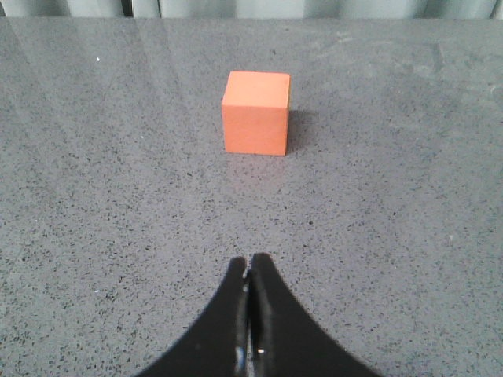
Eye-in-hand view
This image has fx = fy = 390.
distance from camera to the orange cube at (255,101)? 356 mm
How wide must the gripper open to fit around the orange cube at (255,101)? 61 mm
